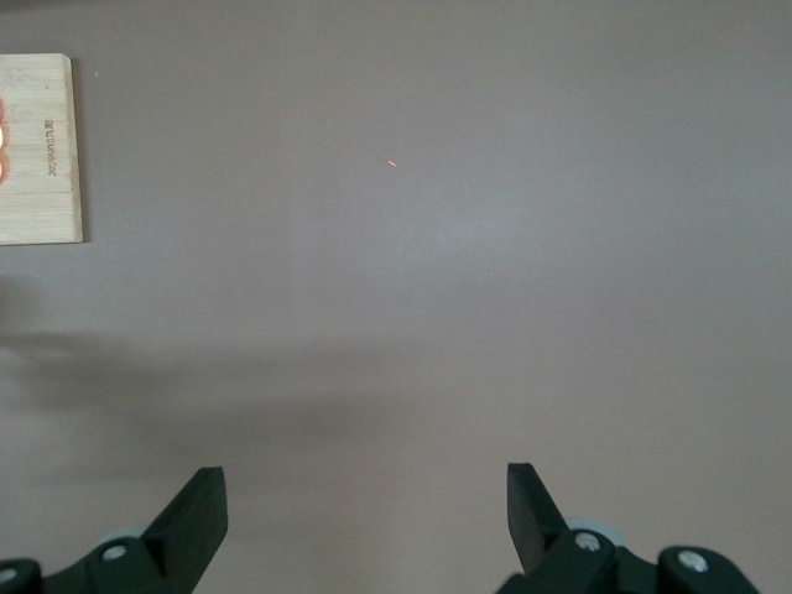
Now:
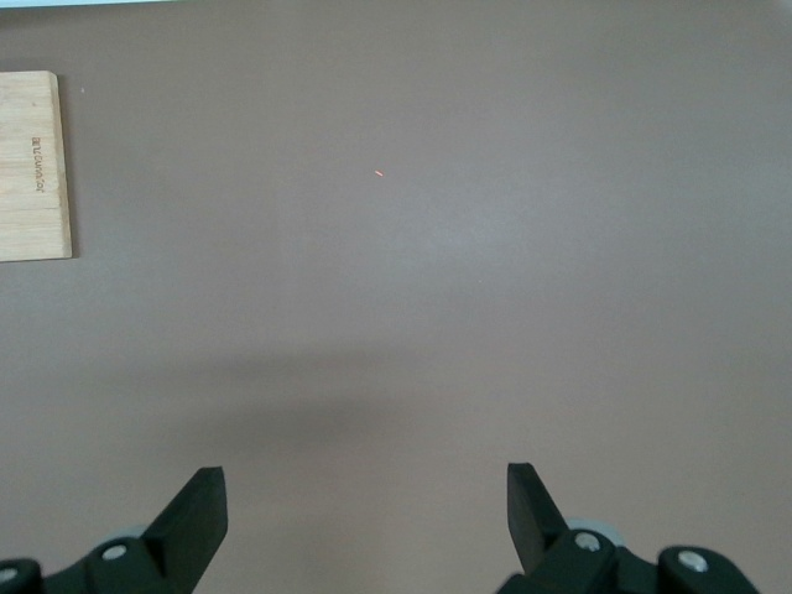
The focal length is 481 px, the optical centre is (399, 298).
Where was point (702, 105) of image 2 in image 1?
[718, 102]
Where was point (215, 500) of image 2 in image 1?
on the gripper
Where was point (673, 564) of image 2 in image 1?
on the gripper
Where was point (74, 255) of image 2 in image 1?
[85, 240]
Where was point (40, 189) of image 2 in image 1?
[52, 173]
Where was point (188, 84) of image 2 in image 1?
[202, 70]
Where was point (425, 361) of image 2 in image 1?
[434, 353]
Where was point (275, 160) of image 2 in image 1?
[288, 148]
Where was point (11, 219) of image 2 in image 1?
[23, 202]
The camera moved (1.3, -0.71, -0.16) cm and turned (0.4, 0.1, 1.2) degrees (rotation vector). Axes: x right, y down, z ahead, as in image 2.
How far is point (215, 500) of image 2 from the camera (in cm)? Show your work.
Match in image 1: it moves with the camera, so can't triangulate
Depth: about 14.9 cm
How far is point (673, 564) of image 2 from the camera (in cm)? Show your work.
Match in image 1: it moves with the camera, so can't triangulate
Depth: about 9.5 cm
